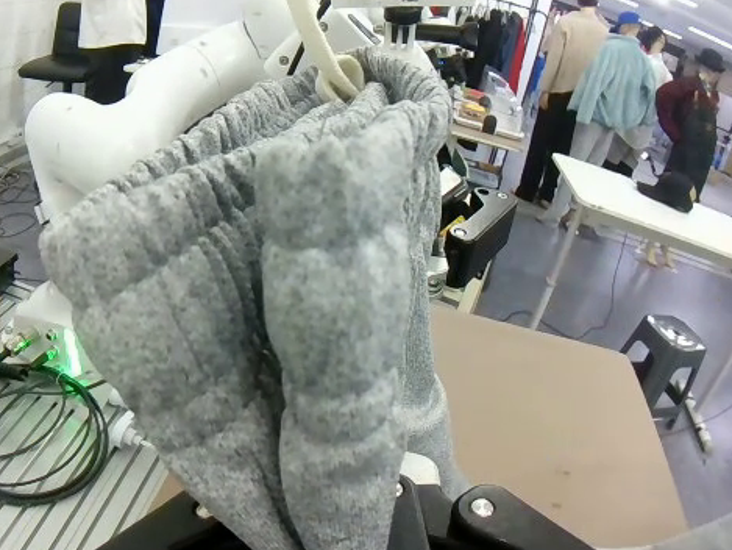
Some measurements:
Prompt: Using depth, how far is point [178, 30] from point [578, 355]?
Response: They're about 1.77 m apart.

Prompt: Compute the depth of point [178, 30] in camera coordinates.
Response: Point [178, 30] sits about 1.86 m away.

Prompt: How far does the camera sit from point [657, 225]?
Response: 1.66 m or so.

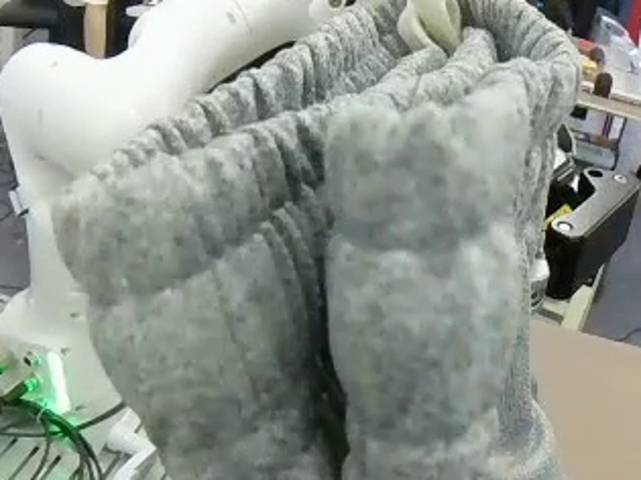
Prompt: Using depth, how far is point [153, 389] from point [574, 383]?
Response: They're about 0.75 m apart.

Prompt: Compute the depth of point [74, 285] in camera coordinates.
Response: Point [74, 285] sits about 0.74 m away.

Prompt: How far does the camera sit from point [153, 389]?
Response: 0.07 m or so.

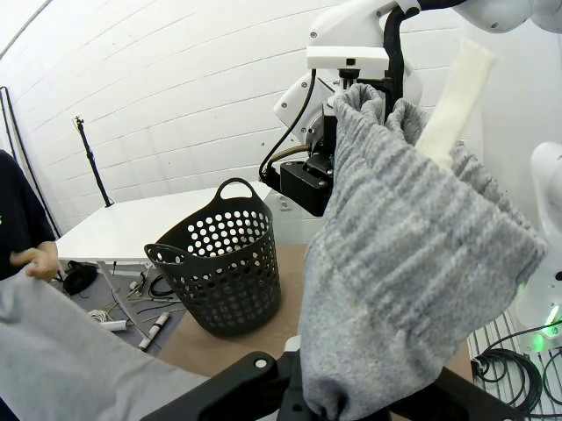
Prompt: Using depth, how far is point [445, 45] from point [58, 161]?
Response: They're about 2.81 m apart.

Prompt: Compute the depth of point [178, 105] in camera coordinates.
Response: Point [178, 105] sits about 1.68 m away.

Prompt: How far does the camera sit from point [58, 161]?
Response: 2.16 m or so.

